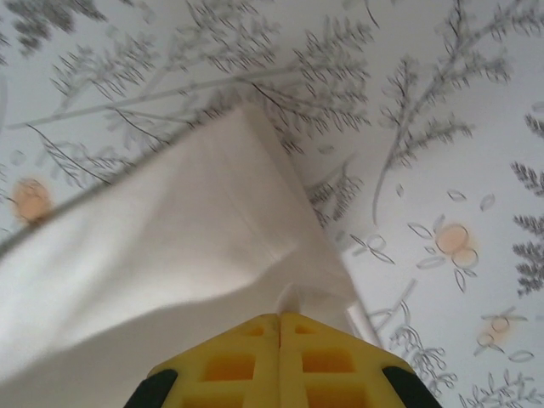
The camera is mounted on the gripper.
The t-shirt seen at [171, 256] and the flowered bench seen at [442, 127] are 122 mm apart.
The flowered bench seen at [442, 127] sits 126 mm from the camera.
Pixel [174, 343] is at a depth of 152 mm.
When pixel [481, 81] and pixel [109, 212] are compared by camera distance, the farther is pixel [109, 212].
